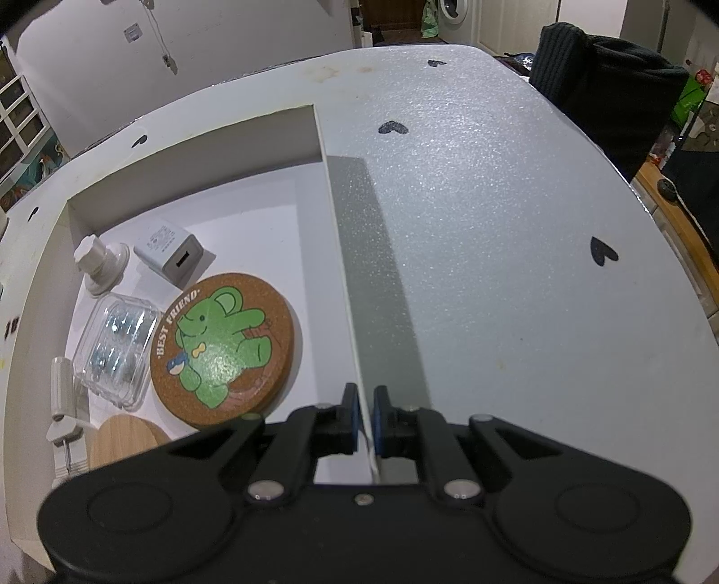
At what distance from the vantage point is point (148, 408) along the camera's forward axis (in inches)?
6.78

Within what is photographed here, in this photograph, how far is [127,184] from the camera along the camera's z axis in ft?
0.775

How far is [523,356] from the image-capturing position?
0.174 metres

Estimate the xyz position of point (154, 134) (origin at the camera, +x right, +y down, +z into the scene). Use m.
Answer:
(-0.291, -0.243, 0.341)

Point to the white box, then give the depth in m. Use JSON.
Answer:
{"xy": [323, 269], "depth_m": 0.209}

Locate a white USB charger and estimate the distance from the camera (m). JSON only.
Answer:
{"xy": [170, 254], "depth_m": 0.197}

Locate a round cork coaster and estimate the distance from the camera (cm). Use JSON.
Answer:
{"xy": [223, 355], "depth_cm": 17.7}

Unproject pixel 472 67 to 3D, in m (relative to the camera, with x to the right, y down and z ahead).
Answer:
(0.143, -0.333, 0.347)

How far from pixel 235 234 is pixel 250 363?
0.108 meters

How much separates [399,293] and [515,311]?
72 mm

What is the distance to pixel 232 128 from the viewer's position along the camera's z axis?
22.5cm

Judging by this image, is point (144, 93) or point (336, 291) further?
point (144, 93)

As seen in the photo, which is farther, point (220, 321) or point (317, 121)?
point (317, 121)

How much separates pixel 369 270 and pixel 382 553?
0.178 m

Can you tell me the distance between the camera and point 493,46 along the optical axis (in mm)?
1610

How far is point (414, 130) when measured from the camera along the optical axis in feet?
0.901

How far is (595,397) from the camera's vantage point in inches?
6.19

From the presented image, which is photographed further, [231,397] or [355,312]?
[355,312]

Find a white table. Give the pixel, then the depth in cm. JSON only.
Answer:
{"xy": [494, 225], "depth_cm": 21.7}

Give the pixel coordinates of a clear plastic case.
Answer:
(116, 348)

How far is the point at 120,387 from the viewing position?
0.178 meters

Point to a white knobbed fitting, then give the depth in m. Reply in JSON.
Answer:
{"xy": [100, 265], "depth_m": 0.212}

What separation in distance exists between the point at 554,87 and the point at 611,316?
1.061 ft
